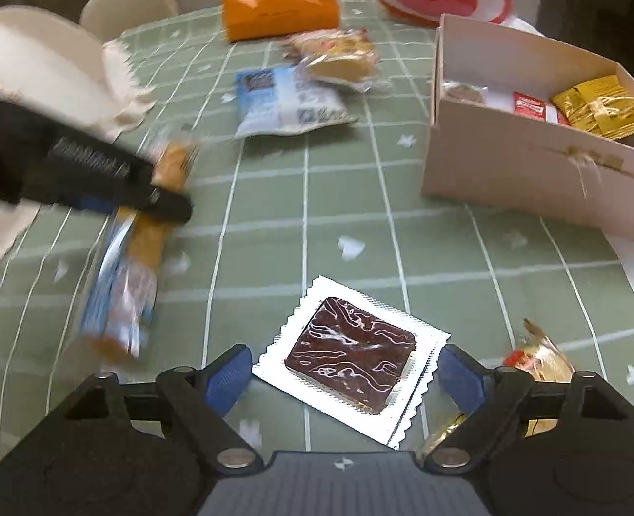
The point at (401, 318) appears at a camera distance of 7 inches.
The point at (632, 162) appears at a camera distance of 6 inches.
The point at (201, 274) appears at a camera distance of 8 inches.
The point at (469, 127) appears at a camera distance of 7 inches.
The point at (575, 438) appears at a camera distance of 2 inches.
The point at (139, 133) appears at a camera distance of 12 inches.
